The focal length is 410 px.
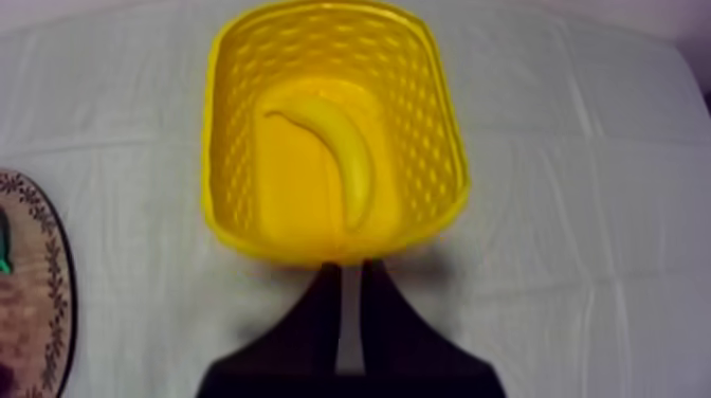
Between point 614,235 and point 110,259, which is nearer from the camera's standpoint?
point 110,259

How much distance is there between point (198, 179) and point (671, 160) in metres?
0.578

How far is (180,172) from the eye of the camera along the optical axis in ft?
1.175

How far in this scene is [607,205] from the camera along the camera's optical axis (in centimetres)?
40.8

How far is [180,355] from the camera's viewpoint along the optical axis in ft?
1.015

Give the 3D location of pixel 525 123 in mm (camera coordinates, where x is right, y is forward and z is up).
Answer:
(174, 425, 85)

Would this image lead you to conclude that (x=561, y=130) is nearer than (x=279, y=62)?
No

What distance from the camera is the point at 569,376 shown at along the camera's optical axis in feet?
1.129

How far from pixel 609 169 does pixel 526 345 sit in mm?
232

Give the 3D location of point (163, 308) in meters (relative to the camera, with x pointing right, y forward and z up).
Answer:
(-0.178, 0.319, -0.094)

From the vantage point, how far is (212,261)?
1.110 feet

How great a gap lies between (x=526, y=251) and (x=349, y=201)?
0.178 metres

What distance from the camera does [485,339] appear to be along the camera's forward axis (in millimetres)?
348

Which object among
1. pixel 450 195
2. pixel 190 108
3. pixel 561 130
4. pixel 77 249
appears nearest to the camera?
pixel 450 195

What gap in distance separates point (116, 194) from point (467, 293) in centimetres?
34.4

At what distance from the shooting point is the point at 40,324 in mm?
288

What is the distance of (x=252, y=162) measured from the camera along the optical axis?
0.366 metres
